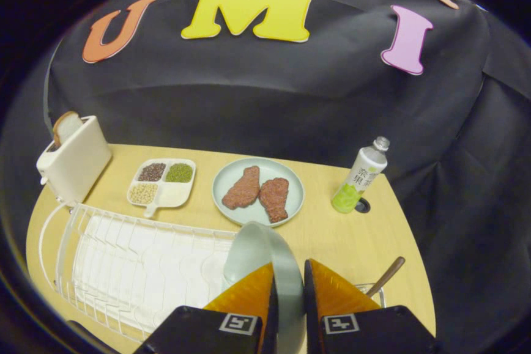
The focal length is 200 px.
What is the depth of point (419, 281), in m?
0.346
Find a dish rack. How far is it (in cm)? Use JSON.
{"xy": [156, 280], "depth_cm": 23.7}
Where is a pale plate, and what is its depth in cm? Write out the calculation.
Pixel: (273, 170)
Edges: (212, 188), (304, 194)
Span in pixels = sqrt((304 - 212)**2 + (194 - 188)**2) = 92 px
True span ~ 21.4 cm
Distance = focal length * true span / span in pixels = 200 * 21.4 / 92 = 46.5 cm
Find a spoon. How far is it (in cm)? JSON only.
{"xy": [399, 261], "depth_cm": 21.9}
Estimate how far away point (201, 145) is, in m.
0.610
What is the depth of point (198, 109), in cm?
50.9
